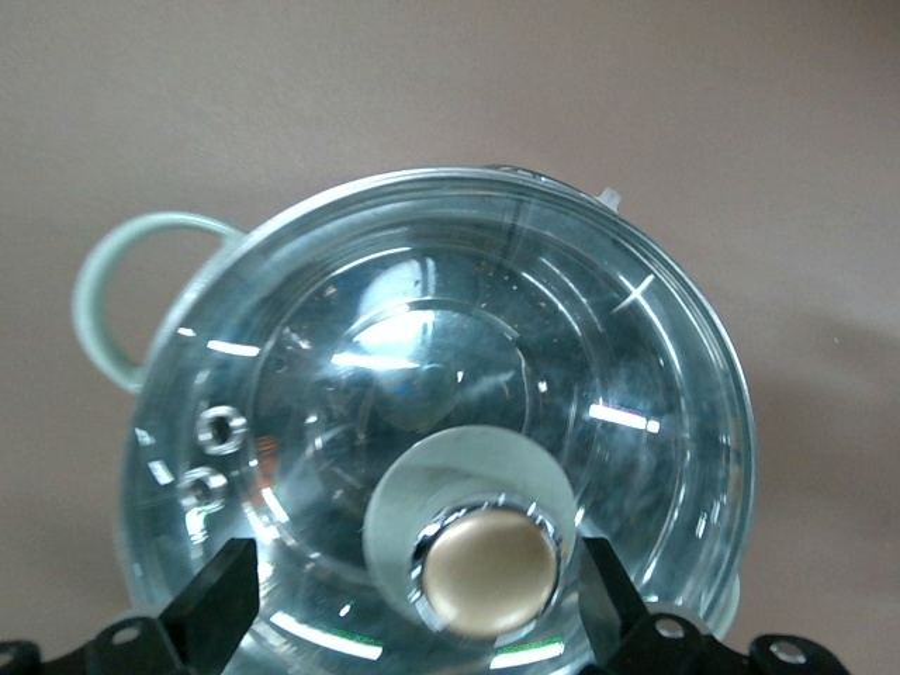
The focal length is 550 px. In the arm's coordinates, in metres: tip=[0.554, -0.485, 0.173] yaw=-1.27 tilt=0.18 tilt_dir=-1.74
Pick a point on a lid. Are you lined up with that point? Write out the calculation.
Lid: at (411, 305)
Where the gripper would land: (420, 549)
Error right in the image ≈ 0.007 m
Error up in the image ≈ 0.065 m
Image right, in the arm's axes = (cos(yaw), sin(yaw)) = (cos(-1.27), sin(-1.27)) = (0.296, -0.955)
Image up, in the arm's axes = (-sin(yaw), cos(yaw)) = (0.955, 0.296)
Move = error right × image right + error up × image up = 0.007 × (0.296, -0.955) + 0.065 × (0.955, 0.296) = (0.064, 0.013) m
Goal = tip + move = (0.554, -0.485) + (0.064, 0.013) = (0.618, -0.472) m
Length of the move = √(0.064² + 0.013²) = 0.065 m
Lined up (within 0.02 m)? 0.065 ≥ 0.02, so no
